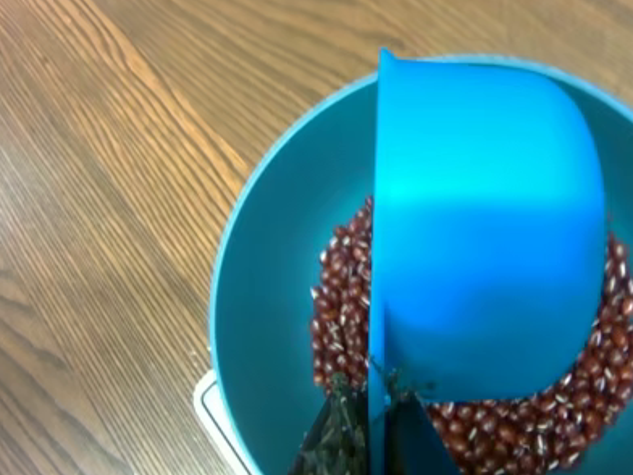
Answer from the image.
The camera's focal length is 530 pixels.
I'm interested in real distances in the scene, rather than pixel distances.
spatial distance the spot at (585, 246) to the spot at (102, 57) ... 38 centimetres
the spot at (81, 403)–the spot at (176, 243) distance ... 11 centimetres
depth to the spot at (470, 343) ... 10 centimetres
point-to-point distance the spot at (386, 29)–the spot at (546, 417) ... 23 centimetres
the spot at (81, 403) camera depth ... 33 centimetres
farther item, the spot at (176, 243) vs the spot at (102, 57) ... the spot at (102, 57)
which farther the spot at (546, 417) or the spot at (386, 29) ... the spot at (386, 29)
